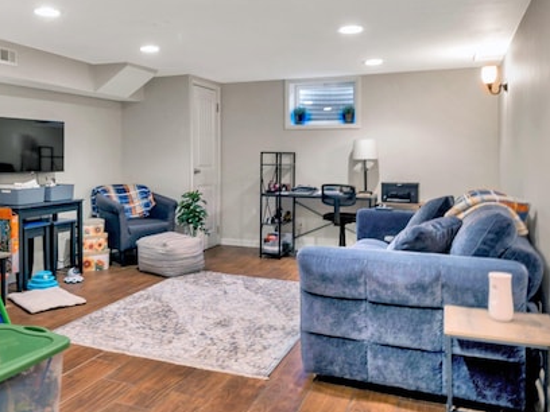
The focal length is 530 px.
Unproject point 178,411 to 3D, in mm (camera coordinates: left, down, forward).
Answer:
(466, 987, 2524)

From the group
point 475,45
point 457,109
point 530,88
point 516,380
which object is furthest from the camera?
point 457,109

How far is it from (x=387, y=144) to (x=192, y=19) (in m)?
3.33

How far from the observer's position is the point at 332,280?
273 centimetres

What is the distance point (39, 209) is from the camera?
4.58 metres

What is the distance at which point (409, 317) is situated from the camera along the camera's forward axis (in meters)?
2.64

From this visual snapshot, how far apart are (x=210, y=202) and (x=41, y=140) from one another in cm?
242

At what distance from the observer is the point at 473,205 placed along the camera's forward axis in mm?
3452

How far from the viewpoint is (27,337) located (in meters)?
2.33

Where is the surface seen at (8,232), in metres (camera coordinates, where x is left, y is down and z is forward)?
(2.20, 0.22, 4.18)

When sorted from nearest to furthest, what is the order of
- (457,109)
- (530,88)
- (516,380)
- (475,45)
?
(516,380) → (530,88) → (475,45) → (457,109)

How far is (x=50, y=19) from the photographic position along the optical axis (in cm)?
352

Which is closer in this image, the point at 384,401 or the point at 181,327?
the point at 384,401

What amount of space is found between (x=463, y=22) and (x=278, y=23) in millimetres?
1312

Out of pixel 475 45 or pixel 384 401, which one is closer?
pixel 384 401

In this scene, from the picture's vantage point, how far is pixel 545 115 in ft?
8.86

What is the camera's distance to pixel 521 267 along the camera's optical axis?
98.8 inches

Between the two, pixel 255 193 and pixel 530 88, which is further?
pixel 255 193

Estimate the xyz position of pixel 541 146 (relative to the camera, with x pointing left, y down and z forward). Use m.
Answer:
(-1.37, -0.31, 2.86)

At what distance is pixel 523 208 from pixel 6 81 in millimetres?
4288

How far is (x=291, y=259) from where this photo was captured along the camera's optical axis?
20.5 feet

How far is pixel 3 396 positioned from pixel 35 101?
3.80 m

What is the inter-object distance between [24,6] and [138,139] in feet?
10.7
